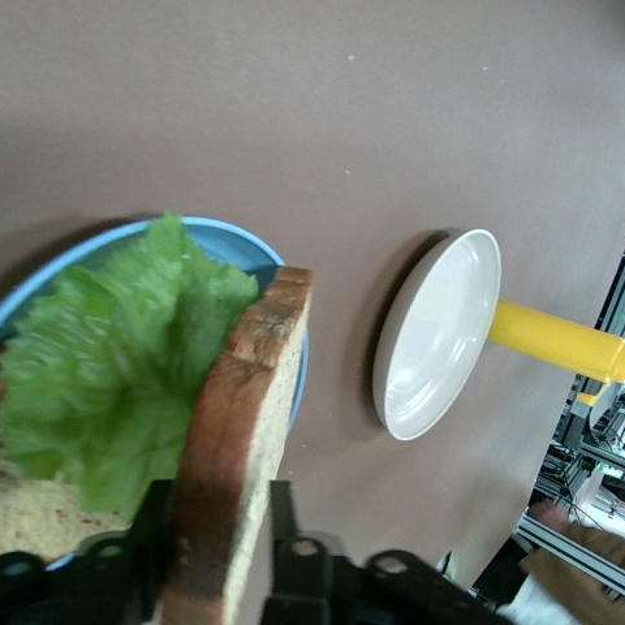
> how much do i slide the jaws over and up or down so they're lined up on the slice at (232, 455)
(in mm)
5 millimeters right and 33 millimeters up, roughly.
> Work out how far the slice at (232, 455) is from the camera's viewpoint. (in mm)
It's 121 millimeters away.
